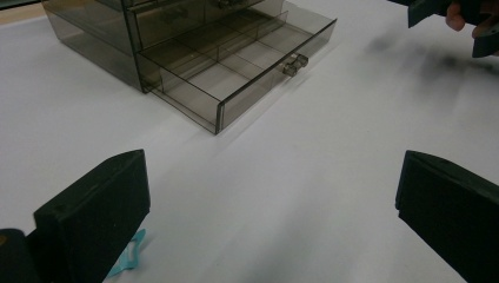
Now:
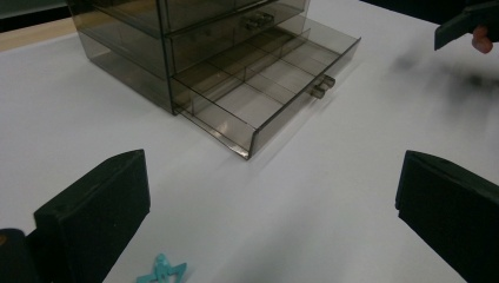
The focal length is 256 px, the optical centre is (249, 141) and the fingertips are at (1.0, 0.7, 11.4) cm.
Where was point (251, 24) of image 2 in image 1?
[222, 2]
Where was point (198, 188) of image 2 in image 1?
[164, 161]
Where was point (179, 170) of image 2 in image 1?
[147, 145]
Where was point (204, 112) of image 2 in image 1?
[175, 90]
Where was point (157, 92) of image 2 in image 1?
[127, 71]
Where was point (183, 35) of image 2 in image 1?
[147, 9]
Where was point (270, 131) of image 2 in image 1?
[240, 107]
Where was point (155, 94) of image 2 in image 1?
[126, 73]
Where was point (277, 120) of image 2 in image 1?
[245, 95]
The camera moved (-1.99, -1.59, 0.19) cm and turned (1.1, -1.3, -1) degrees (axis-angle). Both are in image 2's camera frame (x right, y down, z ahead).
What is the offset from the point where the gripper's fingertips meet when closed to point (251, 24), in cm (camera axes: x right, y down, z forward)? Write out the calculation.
Match in image 1: (222, 2)
Lens distortion: small
Without the rotation = (222, 2) rotated by (-1.1, 1.3, 1) degrees = (230, 8)
Parallax in x = 230 - 251 = -21 px
Pixels from centre = 230 - 249 = -19 px
Depth = (focal length · move right - pixels from centre · move ahead) / parallax = (256 · (-1.99) - (-19) · 0.19) / (-21) = (-509.44 - (-3.61)) / (-21) = -505.83 / (-21) = 24.1 cm
Right of the camera ≈ 0.1 cm
Down from the camera ≈ -11.1 cm
From the fingertips = (right, down, depth) - fingertips = (0.1, -11.1, 24.1) - (1.0, 0.7, 11.4) = (-0.9, -11.8, 12.7) cm
Is that point where the fingertips would close? no
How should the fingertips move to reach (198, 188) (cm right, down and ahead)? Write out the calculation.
Match in image 1: (164, 161)
Lens distortion: small
Without the rotation = (164, 161) rotated by (-1.1, 1.3, 1) degrees = (170, 164)
Parallax in x = 170 - 198 = -28 px
Pixels from centre = 170 - 249 = -79 px
Depth = (focal length · move right - pixels from centre · move ahead) / parallax = (256 · (-1.99) - (-79) · 0.19) / (-28) = (-509.44 - (-15.01)) / (-28) = -494.43 / (-28) = 17.7 cm
Right of the camera = (x - centre x) · depth / focal length = (198 - 249) · 17.7 / 256 = -3.5 cm
Down from the camera = (y - centre y) · depth / focal length = (188 - 141) · 17.7 / 256 = 3.2 cm
From the fingertips = (right, down, depth) - fingertips = (-3.5, 3.2, 17.7) - (1.0, 0.7, 11.4) = (-4.5, 2.5, 6.3) cm
Is that point where the fingertips would close? no
